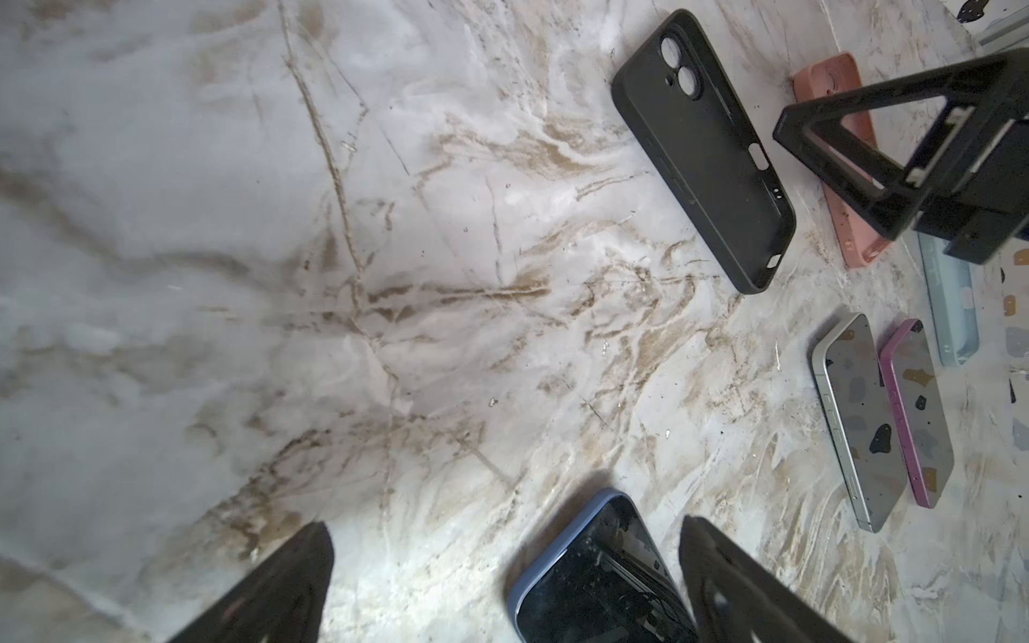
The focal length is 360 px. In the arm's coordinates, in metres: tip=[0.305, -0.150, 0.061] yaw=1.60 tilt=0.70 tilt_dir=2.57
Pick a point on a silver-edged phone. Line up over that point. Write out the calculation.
Silver-edged phone: pixel (857, 424)
Going straight down, the gripper lands at: (445, 489)
Gap right in the picture ≈ 0.300 m
Gap up in the picture ≈ 0.008 m
Picture right, in the arm's axes = (cos(yaw), sin(yaw)) = (cos(1.60), sin(1.60)) = (-0.029, 1.000)
Picture up, in the arm's axes = (-sin(yaw), cos(yaw)) = (-1.000, -0.029)
Move = gap right × picture right + gap up × picture up = 0.300 × (-0.029, 1.000) + 0.008 × (-1.000, -0.029) = (-0.017, 0.300) m
New position = tip + move = (0.305, -0.150) + (-0.017, 0.300) = (0.288, 0.150) m
Length of the move = √((-0.017)² + 0.300²) = 0.300 m
Already lined up (within 0.02 m)? 0.300 ≥ 0.02, so no
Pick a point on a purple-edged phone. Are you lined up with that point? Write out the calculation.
Purple-edged phone: pixel (918, 411)
Going straight down, the gripper lands at: (445, 489)
Gap right in the picture ≈ 0.405 m
Gap up in the picture ≈ 0.012 m
Picture right, in the arm's axes = (cos(yaw), sin(yaw)) = (cos(1.60), sin(1.60)) = (-0.029, 1.000)
Picture up, in the arm's axes = (-sin(yaw), cos(yaw)) = (-1.000, -0.029)
Move = gap right × picture right + gap up × picture up = 0.405 × (-0.029, 1.000) + 0.012 × (-1.000, -0.029) = (-0.024, 0.405) m
New position = tip + move = (0.305, -0.150) + (-0.024, 0.405) = (0.281, 0.255) m
Length of the move = √((-0.024)² + 0.405²) = 0.406 m
Lined up (within 0.02 m)? 0.406 ≥ 0.02, so no
